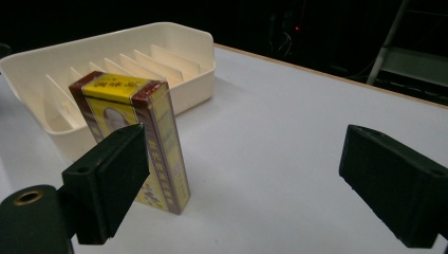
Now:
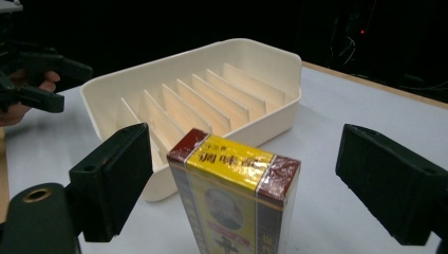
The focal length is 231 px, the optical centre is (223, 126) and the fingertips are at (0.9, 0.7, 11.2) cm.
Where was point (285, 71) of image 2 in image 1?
[201, 47]
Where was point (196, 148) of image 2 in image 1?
[92, 80]
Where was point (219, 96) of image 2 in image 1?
[143, 70]
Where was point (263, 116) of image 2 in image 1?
[179, 84]
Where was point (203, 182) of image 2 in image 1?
[98, 104]
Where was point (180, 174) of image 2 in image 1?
[82, 103]
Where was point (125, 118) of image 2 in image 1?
[52, 94]
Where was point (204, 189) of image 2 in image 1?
[102, 111]
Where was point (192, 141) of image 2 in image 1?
[92, 78]
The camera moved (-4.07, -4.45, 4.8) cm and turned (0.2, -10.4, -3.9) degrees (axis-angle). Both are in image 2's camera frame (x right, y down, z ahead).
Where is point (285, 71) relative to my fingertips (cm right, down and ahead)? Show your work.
Match in image 1: (201, 47)
Lens distortion: small
Without the rotation = (201, 47) rotated by (-0.2, 10.4, 3.9) degrees = (248, 48)
Parallax in x = 248 - 285 = -37 px
Pixels from centre = 248 - 223 = 25 px
Depth = (focal length · move right - pixels from centre · move ahead) / parallax = (231 · (-4.07) - 25 · 4.8) / (-37) = (-940.17 - 120) / (-37) = -1060.17 / (-37) = 28.7 cm
Right of the camera ≈ 7.8 cm
Down from the camera ≈ -6.9 cm
From the fingertips = (right, down, depth) - fingertips = (7.8, -6.9, 28.7) - (0.9, 0.7, 11.2) = (6.9, -7.6, 17.5) cm
Is that point where the fingertips would close? no
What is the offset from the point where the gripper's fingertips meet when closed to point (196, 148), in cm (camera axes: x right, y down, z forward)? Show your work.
Match in image 1: (92, 80)
Lens distortion: small
Without the rotation = (92, 80) rotated by (-0.2, 10.4, 3.9) degrees = (146, 78)
Parallax in y = 78 - 148 = -70 px
Pixels from centre = 78 - 126 = -48 px
Depth = (focal length · move down - pixels from centre · move ahead) / parallax = (231 · (-4.45) - (-48) · 4.8) / (-70) = (-1027.95 - (-230.4)) / (-70) = -797.55 / (-70) = 11.4 cm
Right of the camera = (x - centre x) · depth / focal length = (196 - 223) · 11.4 / 231 = -1.3 cm
Down from the camera = (y - centre y) · depth / focal length = (148 - 126) · 11.4 / 231 = 1.1 cm
From the fingertips = (right, down, depth) - fingertips = (-1.3, 1.1, 11.4) - (0.9, 0.7, 11.2) = (-2.2, 0.4, 0.2) cm
Is that point where the fingertips would close? maybe
